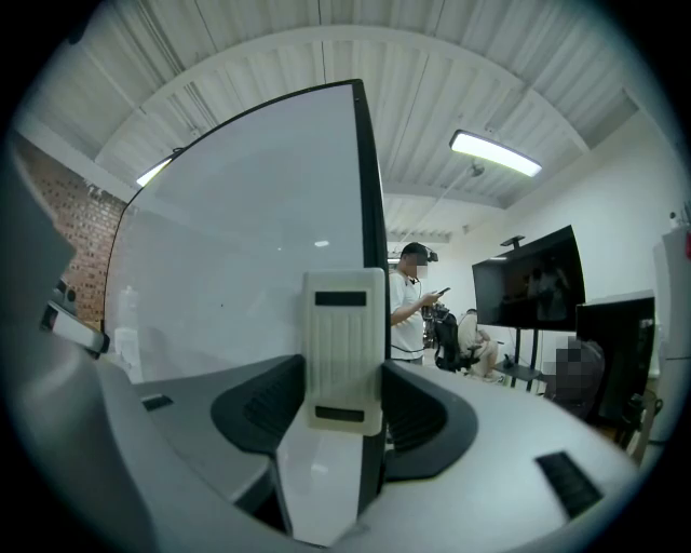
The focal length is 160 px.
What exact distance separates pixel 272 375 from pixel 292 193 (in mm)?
177

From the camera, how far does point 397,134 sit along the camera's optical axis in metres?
1.352

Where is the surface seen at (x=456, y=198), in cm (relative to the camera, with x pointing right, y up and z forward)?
(178.6, 115.5, 212.2)

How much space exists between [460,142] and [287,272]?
1679 mm

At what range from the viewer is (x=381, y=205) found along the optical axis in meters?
0.148

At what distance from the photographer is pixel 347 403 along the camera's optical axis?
89 millimetres

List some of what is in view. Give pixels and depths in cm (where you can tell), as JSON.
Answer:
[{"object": "eraser", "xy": [343, 336], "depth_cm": 9.4}, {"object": "person", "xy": [411, 307]}]

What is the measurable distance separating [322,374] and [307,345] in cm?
2.1

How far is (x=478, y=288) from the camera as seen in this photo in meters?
1.561

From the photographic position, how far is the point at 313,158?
0.178 m

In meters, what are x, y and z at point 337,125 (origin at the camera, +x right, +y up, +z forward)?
(-0.007, 0.205, 0.183)

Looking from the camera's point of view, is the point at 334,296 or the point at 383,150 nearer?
the point at 334,296

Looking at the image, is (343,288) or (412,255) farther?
(412,255)

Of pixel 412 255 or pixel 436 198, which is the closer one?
pixel 412 255

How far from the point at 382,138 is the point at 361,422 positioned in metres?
2.066

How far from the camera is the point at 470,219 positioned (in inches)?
114.56

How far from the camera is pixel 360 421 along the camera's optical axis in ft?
0.278

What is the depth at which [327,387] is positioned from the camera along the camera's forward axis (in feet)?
0.297
